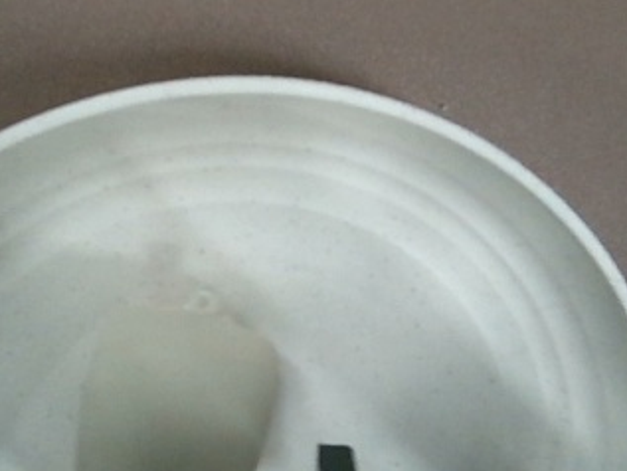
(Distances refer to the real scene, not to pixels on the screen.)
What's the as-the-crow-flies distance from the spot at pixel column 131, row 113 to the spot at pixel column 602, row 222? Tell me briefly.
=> About 11.1 centimetres.
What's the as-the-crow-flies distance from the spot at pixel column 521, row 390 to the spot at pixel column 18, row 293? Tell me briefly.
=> About 11.4 centimetres.
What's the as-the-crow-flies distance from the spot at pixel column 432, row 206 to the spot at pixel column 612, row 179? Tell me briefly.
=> About 4.6 centimetres.
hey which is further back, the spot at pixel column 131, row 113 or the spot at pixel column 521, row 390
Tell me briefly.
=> Probably the spot at pixel column 521, row 390.
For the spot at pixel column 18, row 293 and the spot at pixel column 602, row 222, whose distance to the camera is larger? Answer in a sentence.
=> It would be the spot at pixel column 602, row 222.
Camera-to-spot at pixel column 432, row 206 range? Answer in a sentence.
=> I'd say 16.6 centimetres.
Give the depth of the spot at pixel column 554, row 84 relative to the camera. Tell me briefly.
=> Around 17.2 centimetres.
